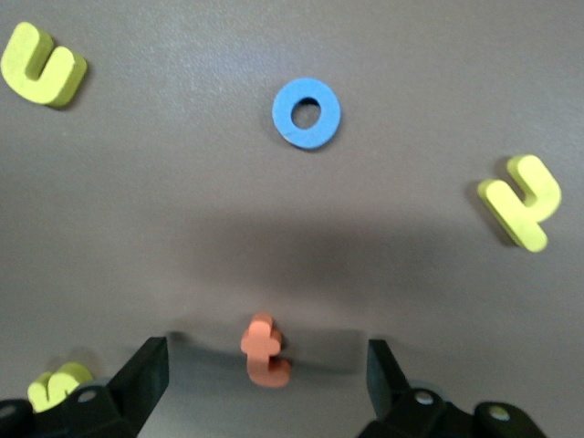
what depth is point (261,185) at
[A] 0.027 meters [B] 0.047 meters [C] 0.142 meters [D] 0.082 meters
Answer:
C
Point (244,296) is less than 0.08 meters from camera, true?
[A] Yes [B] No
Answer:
B
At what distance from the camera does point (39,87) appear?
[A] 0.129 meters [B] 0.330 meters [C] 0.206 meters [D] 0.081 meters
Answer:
A
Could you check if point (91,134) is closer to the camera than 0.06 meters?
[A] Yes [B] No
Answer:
B
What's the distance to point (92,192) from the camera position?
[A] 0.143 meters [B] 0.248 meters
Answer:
A
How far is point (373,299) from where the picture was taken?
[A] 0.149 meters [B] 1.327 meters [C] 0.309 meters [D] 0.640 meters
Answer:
A
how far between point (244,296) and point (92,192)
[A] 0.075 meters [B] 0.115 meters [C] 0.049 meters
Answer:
A
